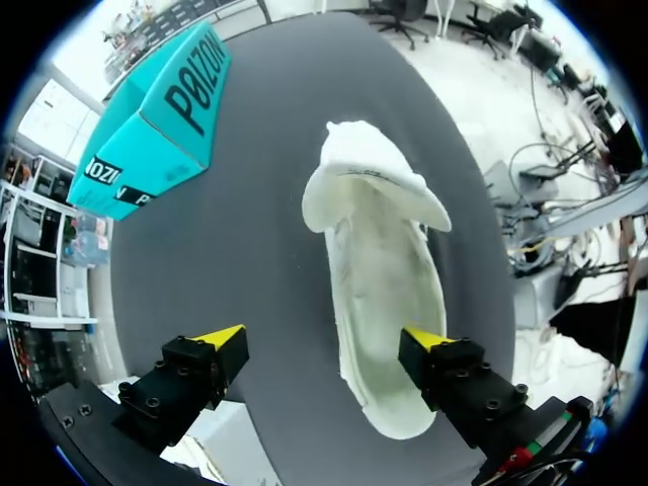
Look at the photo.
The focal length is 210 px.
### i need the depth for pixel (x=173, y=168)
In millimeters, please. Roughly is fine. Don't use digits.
two hundred forty millimetres

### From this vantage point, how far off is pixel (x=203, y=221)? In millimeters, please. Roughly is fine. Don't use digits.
two hundred sixty-three millimetres

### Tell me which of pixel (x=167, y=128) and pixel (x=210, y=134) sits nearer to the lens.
pixel (x=167, y=128)

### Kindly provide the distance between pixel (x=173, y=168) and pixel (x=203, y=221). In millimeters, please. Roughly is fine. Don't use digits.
ninety-eight millimetres

